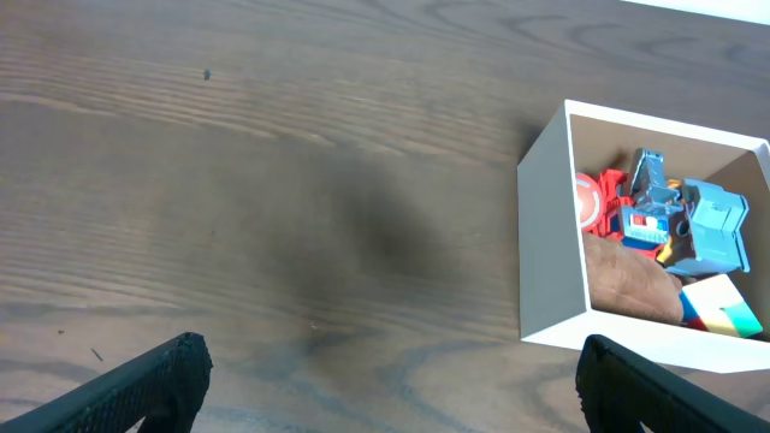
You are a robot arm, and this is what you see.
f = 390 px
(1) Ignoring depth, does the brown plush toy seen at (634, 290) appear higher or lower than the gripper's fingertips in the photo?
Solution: Higher.
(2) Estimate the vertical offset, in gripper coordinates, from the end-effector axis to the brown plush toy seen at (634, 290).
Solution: Down by 10.6 centimeters.
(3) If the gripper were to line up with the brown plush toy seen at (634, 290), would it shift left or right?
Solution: Right.
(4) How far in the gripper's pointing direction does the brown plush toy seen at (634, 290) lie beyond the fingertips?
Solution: 16.8 centimeters.
